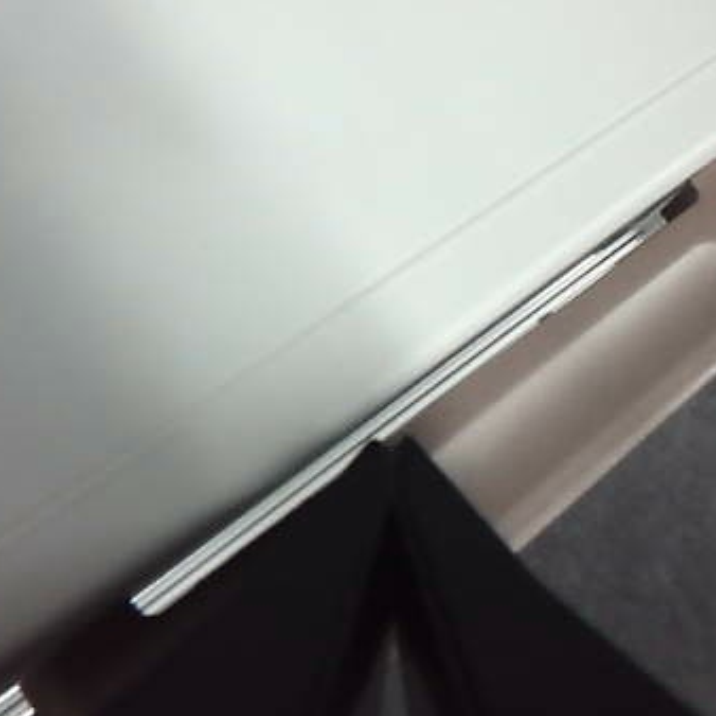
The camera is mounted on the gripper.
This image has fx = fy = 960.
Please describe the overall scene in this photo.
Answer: A large, smooth white panel fills the upper left of this tilted close-up, with a shiny strip running diagonally along its lower edge. Black gripper fingers reach up from the bottom to the strip. At the right are a beige-pink molded edge and a dark gray textured surface.
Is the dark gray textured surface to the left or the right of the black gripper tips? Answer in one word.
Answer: Right
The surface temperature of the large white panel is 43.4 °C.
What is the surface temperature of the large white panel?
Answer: The surface temperature of the large white panel is 43.4 °C.
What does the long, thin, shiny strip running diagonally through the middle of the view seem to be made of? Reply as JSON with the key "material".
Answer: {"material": "metal"}
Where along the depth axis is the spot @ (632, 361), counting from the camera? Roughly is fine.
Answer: 6 in
